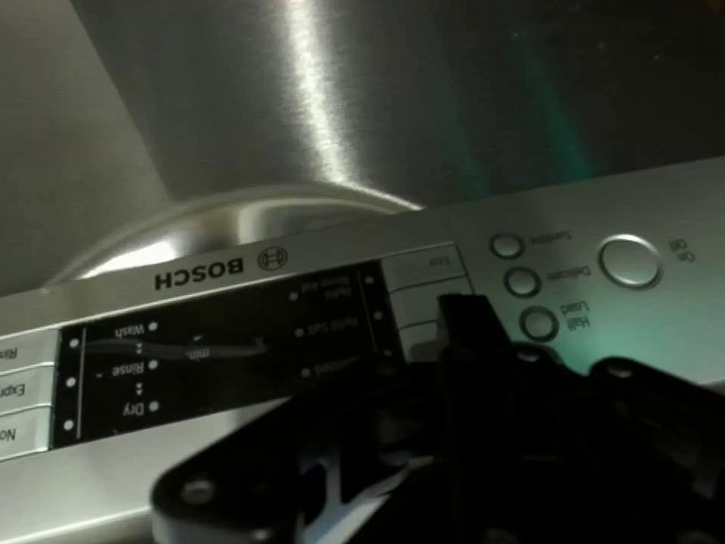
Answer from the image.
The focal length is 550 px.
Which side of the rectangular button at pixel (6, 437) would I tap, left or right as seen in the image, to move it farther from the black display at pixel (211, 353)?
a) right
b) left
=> a
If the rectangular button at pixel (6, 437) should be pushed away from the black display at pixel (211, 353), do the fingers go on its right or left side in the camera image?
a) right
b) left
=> a
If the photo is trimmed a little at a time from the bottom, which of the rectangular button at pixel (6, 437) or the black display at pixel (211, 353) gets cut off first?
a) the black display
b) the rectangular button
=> b
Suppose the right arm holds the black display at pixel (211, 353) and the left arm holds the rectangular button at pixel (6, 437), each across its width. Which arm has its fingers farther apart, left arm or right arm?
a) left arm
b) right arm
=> b
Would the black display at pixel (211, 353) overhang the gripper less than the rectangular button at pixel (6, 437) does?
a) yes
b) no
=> b
